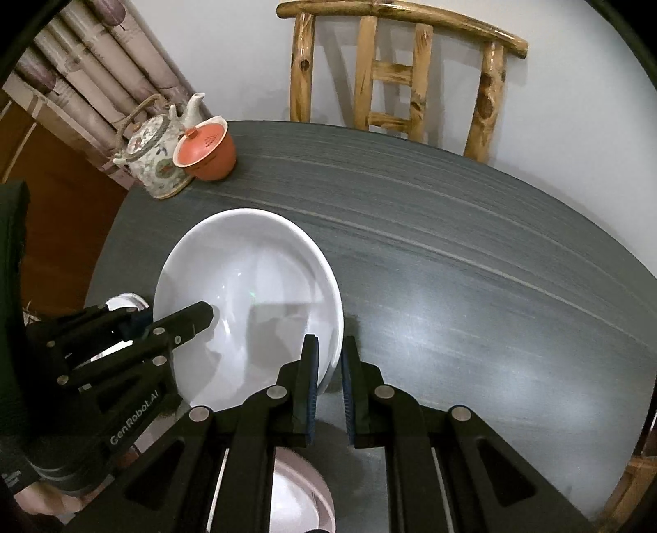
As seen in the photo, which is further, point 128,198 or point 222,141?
point 128,198

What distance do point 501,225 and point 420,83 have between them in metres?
0.251

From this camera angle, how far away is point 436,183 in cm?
27.4

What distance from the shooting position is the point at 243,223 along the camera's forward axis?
0.428 feet

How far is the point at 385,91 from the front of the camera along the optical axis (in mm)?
404

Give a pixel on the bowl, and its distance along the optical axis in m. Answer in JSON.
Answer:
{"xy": [246, 295], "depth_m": 0.162}

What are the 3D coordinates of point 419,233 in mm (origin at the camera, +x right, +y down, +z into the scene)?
(102, -48, 263)

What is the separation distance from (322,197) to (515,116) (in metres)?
0.384

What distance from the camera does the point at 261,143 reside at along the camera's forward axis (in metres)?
0.334

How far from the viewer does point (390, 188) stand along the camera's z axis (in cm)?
28.1

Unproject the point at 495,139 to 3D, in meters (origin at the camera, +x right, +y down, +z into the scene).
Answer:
(0.331, -0.272, 0.360)

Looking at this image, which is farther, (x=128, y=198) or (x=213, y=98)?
(x=213, y=98)

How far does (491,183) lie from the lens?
26.3 centimetres

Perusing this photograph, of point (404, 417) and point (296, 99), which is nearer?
point (404, 417)

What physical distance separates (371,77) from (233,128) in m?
0.247

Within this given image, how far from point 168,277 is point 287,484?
9.67 inches

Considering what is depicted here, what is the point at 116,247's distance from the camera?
34.2 cm

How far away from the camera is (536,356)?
0.205 metres
